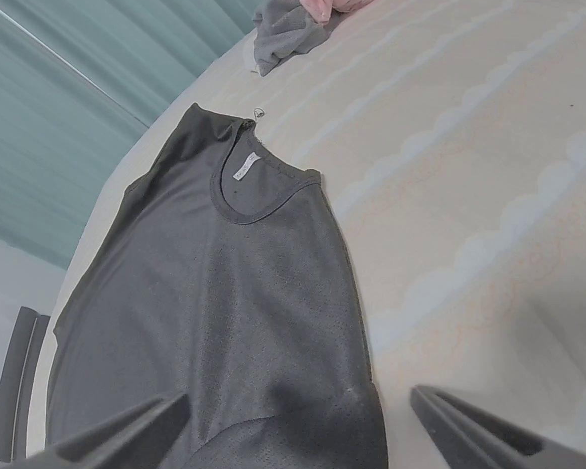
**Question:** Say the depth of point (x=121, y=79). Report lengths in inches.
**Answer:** 47.6

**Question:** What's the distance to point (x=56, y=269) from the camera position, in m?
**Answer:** 1.852

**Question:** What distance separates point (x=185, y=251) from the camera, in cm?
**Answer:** 23.5

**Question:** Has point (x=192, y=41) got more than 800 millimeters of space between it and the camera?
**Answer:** Yes

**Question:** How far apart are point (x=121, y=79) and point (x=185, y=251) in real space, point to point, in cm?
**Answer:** 159.1

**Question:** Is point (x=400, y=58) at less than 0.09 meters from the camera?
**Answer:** No

